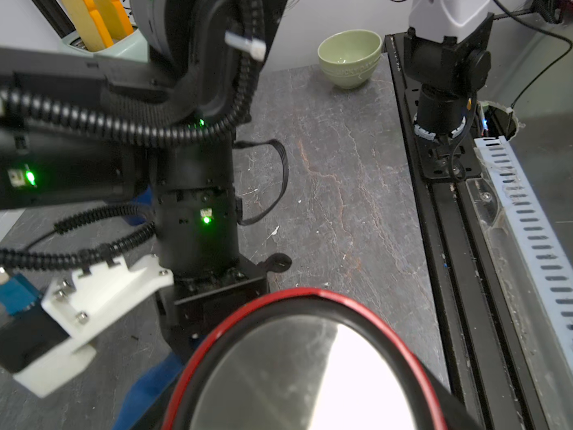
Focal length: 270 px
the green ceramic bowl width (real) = 0.103 m.
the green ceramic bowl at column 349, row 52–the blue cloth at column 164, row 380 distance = 0.589 m.
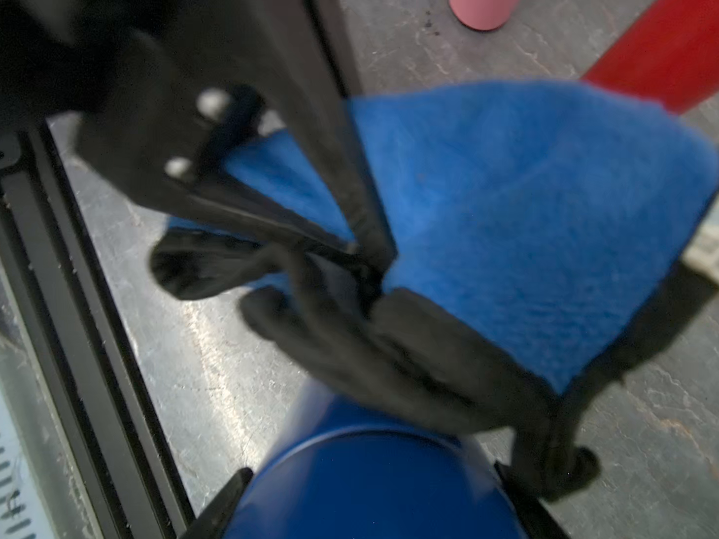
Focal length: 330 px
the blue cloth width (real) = 0.081 m.
